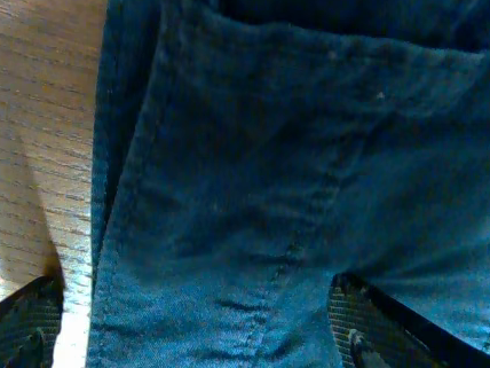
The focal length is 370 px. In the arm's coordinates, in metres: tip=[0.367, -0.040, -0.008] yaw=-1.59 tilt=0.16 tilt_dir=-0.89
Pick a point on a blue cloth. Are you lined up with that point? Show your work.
Blue cloth: at (326, 125)
Spot straight below the gripper: (191, 287)
Offset right in the picture ≈ 0.032 m
Offset up in the picture ≈ 0.044 m
Picture right, in the arm's axes = (cos(yaw), sin(yaw)) = (cos(-1.59), sin(-1.59)) = (-0.019, -1.000)
Picture up, in the arm's axes = (-sin(yaw), cos(yaw)) = (1.000, -0.019)
Move = offset right × picture right + offset up × picture up = 0.032 × (-0.019, -1.000) + 0.044 × (1.000, -0.019) = (0.043, -0.033) m
Goal = tip + move = (0.367, -0.040) + (0.043, -0.033) = (0.410, -0.073) m
Length of the move = √(0.043² + (-0.033)²) = 0.054 m
Lined up (within 0.02 m)? 0.054 ≥ 0.02, so no
